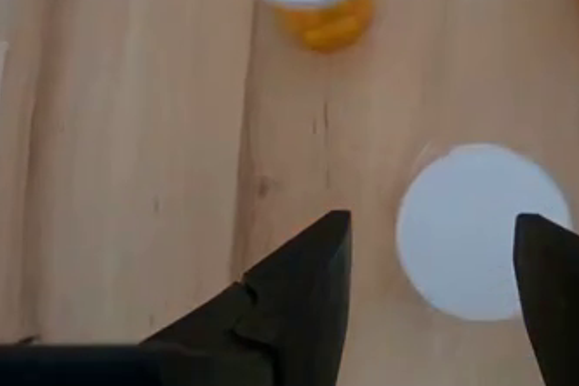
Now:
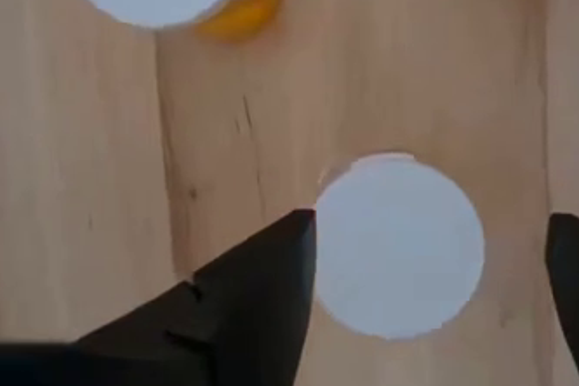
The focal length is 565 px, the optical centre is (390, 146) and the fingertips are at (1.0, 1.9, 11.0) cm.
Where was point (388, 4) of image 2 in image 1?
[468, 35]
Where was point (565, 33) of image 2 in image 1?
out of view
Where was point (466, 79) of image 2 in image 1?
[533, 110]
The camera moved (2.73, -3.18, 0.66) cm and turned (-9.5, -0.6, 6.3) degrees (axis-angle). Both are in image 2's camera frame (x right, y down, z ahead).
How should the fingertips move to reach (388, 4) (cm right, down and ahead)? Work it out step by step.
Match in image 1: (468, 35)
Lens distortion: small
Corrected for the turn = (468, 35) rotated by (9.5, 0.6, -6.3) degrees = (459, -75)
Shift in y = -75 - 4 = -79 px
Pixels from centre = -75 - 146 = -221 px
Depth = (focal length × move down - pixels from centre × move ahead) / shift = (565 × (-3.18) - (-221) × 0.66) / (-79) = (-1796.7 - (-145.86)) / (-79) = -1650.84 / (-79) = 20.9 cm
Right of the camera = (x - centre x) × depth / focal length = (388 - 390) × 20.9 / 565 = -0.1 cm
Down from the camera = (y - centre y) × depth / focal length = (4 - 146) × 20.9 / 565 = -5.3 cm
From the fingertips = (right, down, depth) - fingertips = (-0.1, -5.3, 20.9) - (1.0, 1.9, 11.0) = (-1.1, -7.2, 9.9) cm
If I closed now, would that point be between the fingertips? no
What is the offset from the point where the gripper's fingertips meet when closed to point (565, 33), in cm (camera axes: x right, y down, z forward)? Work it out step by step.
Match in image 1: out of view, so can't triangulate
Depth ≈ 20.9 cm
Right of the camera = (x - centre x) × depth / focal length = (565 - 390) × 20.9 / 565 = 6.5 cm
Down from the camera = (y - centre y) × depth / focal length = (33 - 146) × 20.9 / 565 = -4.2 cm
From the fingertips = (right, down, depth) - fingertips = (6.5, -4.2, 20.9) - (1.0, 1.9, 11.0) = (5.5, -6.1, 9.9) cm
If I closed now, would that point be between the fingertips? no
